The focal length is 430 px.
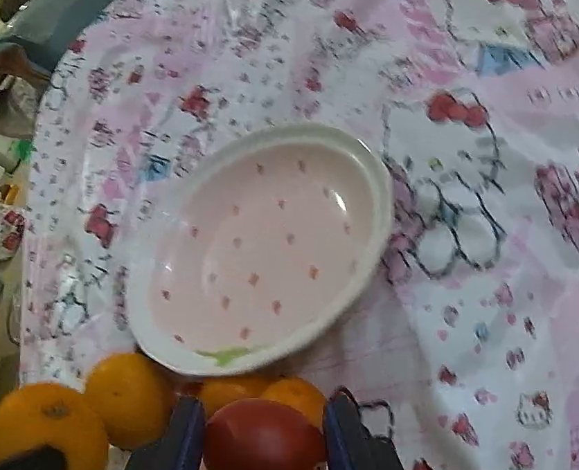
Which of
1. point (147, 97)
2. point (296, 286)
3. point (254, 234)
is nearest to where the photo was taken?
point (296, 286)

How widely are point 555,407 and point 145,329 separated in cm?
24.6

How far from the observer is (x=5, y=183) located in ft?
7.431

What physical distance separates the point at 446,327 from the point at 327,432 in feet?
0.366

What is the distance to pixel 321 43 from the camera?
0.356 meters

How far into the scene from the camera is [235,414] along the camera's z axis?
0.114m

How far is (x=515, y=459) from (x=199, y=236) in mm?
270

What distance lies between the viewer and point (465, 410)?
0.169m

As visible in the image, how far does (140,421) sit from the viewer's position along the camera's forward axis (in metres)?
0.236

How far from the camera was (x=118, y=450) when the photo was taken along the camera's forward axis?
0.839 feet

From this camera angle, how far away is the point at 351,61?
34.9cm

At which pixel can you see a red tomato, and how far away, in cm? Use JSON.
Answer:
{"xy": [266, 449], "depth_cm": 10.5}

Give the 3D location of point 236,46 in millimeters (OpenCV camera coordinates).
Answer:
(-59, -228, 475)

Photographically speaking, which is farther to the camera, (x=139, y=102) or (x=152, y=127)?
(x=139, y=102)

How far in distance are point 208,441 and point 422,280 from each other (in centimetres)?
14.7

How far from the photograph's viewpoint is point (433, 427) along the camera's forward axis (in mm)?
174

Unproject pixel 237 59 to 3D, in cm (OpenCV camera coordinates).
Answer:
(-5.5, -19.9, 45.2)

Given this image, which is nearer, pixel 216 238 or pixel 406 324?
pixel 406 324
